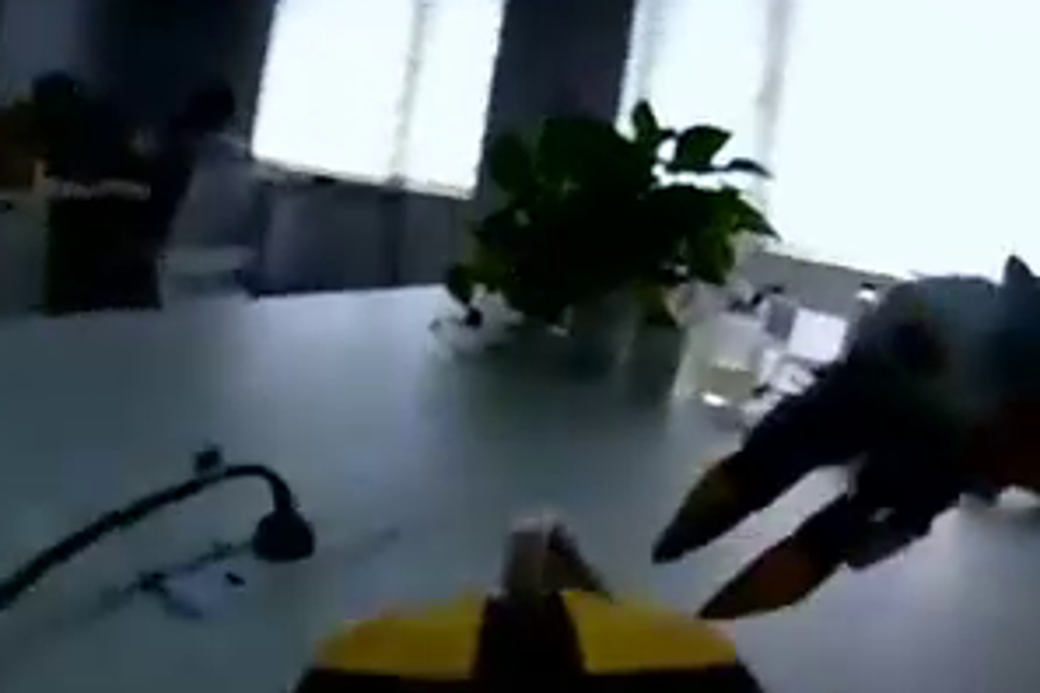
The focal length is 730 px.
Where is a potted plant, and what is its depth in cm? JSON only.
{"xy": [607, 215], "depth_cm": 94.2}
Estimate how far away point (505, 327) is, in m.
1.17
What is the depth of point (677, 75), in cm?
269.0
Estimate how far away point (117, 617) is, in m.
0.29
